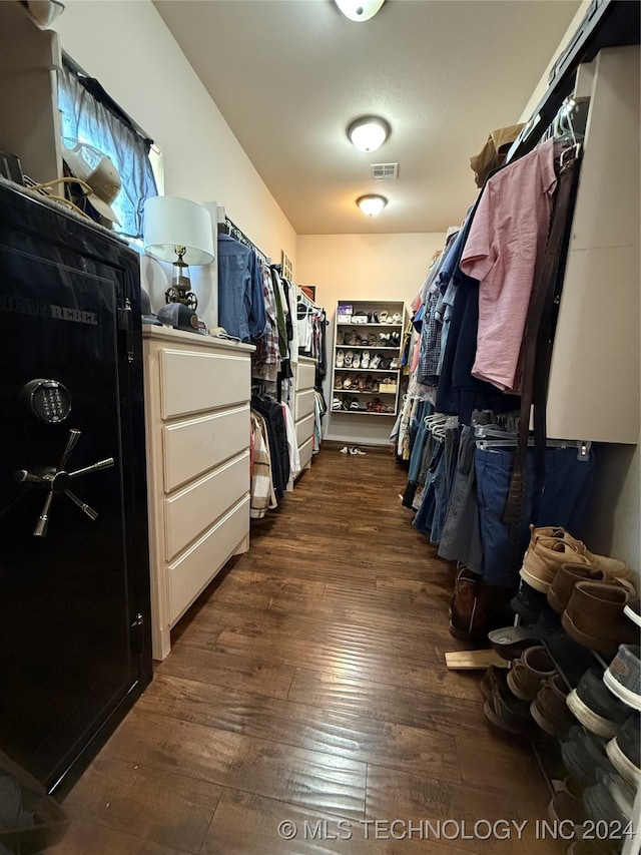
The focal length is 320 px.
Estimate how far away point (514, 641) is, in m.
0.94
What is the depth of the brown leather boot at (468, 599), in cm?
124.0
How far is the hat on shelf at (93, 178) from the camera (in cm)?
104.5
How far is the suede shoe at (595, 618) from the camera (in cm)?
64.9
